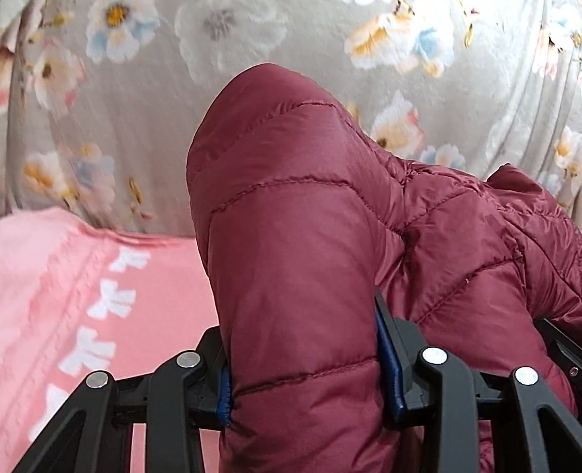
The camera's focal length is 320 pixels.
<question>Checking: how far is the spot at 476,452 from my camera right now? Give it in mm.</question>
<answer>Close to 47 mm.</answer>
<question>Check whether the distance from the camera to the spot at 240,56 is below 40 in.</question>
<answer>yes</answer>
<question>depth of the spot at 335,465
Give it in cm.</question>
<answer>7.1 cm from the camera.</answer>
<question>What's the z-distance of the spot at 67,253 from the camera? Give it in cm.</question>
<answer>It's 59.5 cm away.</answer>
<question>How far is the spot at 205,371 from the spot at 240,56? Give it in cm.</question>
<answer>About 59.2 cm.</answer>
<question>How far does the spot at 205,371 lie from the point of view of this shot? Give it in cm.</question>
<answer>It's 8.4 cm away.</answer>
